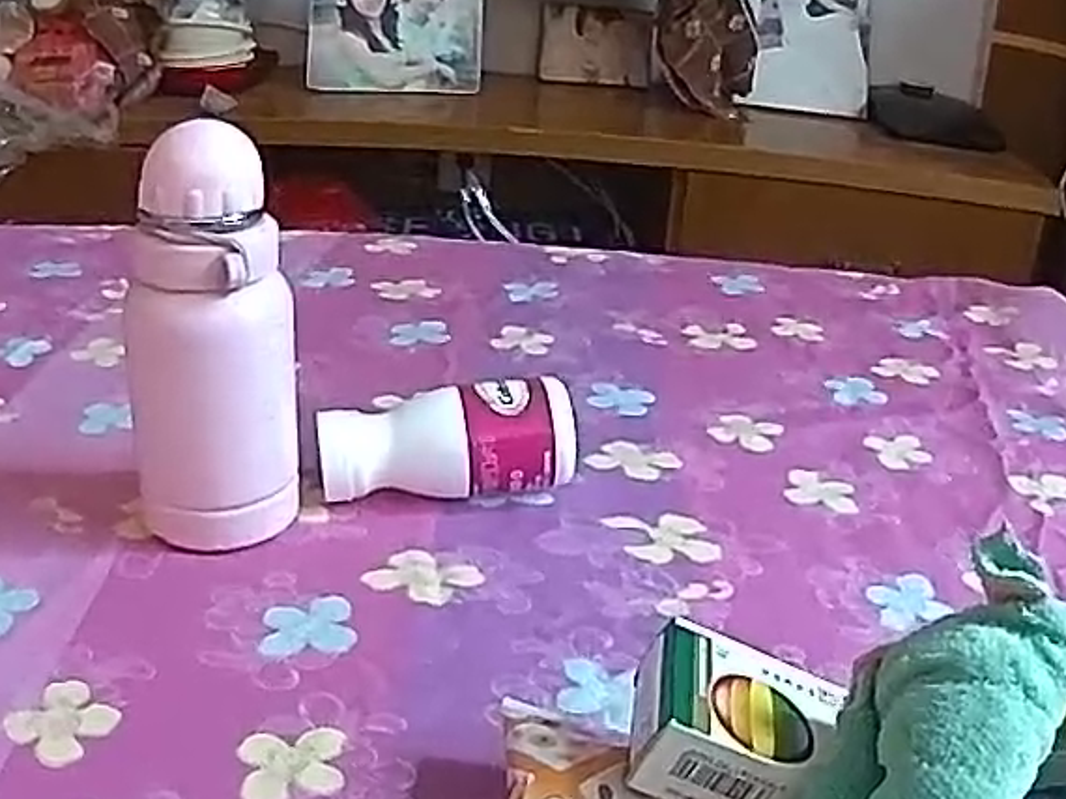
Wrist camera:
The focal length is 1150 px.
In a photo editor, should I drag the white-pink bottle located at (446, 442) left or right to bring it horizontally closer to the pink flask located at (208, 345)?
left
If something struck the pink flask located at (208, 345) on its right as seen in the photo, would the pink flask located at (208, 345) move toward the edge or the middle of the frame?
the edge
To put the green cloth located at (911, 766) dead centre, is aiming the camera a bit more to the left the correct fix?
no
